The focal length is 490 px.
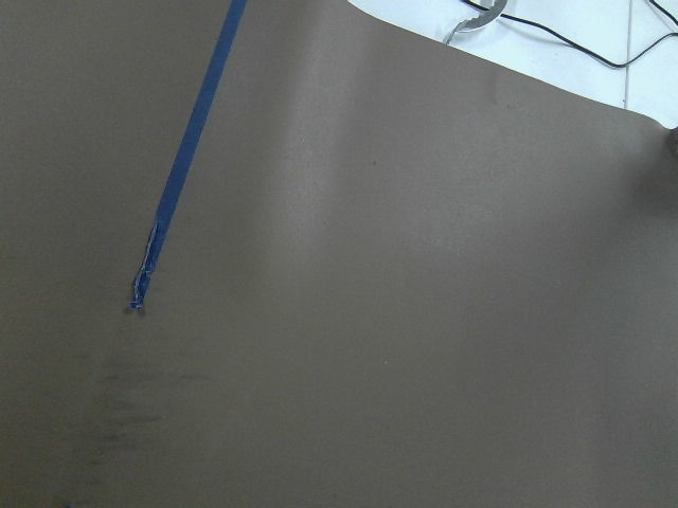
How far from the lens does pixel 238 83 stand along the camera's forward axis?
13.12 inches

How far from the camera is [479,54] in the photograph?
520mm

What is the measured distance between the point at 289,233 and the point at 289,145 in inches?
2.42

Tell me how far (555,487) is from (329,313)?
0.18m

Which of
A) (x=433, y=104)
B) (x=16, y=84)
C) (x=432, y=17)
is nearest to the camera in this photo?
(x=16, y=84)

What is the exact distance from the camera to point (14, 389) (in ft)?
0.86

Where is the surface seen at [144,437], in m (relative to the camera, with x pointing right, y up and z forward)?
(-0.107, -0.099, 0.270)

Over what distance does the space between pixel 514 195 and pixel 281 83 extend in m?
0.19

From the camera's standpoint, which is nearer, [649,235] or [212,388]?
[212,388]

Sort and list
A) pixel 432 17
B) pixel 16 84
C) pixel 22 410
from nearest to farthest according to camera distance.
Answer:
pixel 22 410, pixel 16 84, pixel 432 17

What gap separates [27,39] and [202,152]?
0.13 m

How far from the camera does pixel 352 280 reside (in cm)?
31.9

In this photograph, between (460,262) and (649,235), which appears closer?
(460,262)

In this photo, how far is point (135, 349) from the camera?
11.00 inches

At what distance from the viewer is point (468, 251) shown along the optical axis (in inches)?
13.56

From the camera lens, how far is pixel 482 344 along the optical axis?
0.33 meters

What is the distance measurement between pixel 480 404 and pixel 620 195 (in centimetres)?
20.6

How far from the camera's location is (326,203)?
328 millimetres

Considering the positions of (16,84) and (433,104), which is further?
(433,104)

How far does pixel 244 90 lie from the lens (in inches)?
13.11

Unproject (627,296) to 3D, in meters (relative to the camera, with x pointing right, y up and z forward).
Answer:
(0.215, -0.030, 0.367)

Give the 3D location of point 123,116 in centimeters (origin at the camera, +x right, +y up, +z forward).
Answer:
(-13.6, 8.8, 30.9)

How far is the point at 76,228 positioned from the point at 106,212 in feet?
0.06
